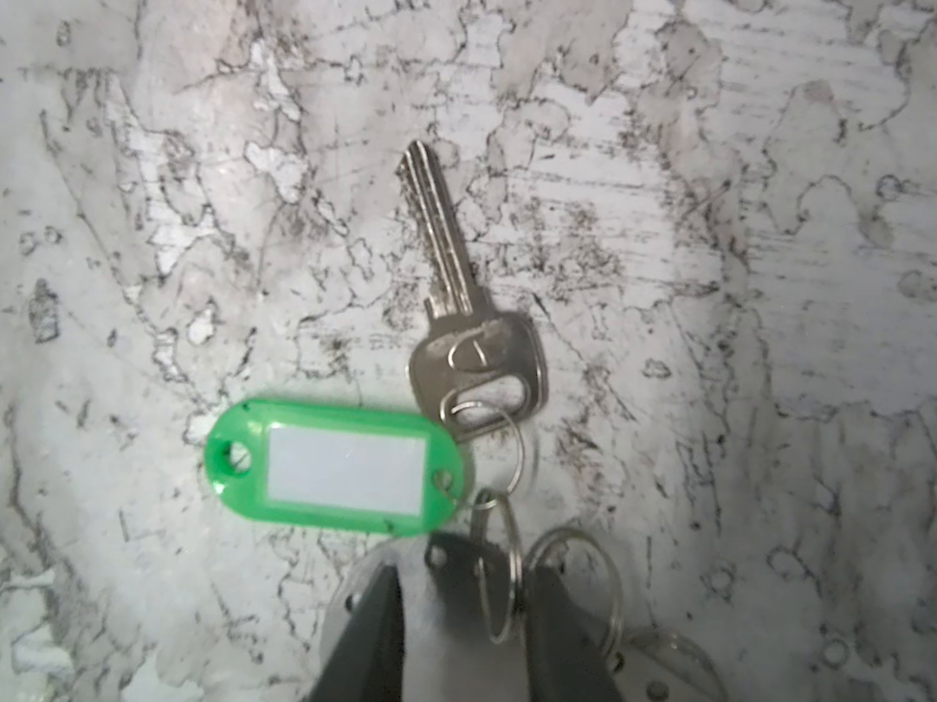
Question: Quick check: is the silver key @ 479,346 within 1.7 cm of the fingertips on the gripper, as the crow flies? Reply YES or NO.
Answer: NO

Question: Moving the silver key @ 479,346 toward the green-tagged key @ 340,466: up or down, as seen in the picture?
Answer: down

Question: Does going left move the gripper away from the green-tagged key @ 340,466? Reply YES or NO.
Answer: NO

